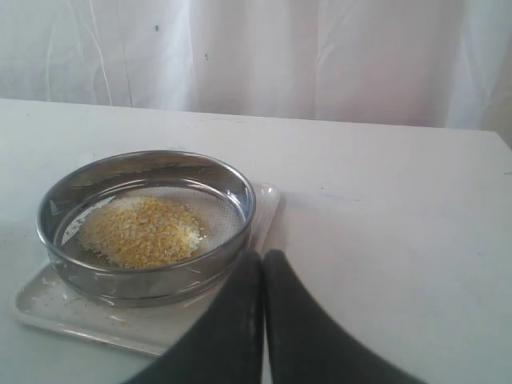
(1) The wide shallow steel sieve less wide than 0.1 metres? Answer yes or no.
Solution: No.
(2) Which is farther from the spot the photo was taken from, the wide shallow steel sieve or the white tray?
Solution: The wide shallow steel sieve, it's more distant.
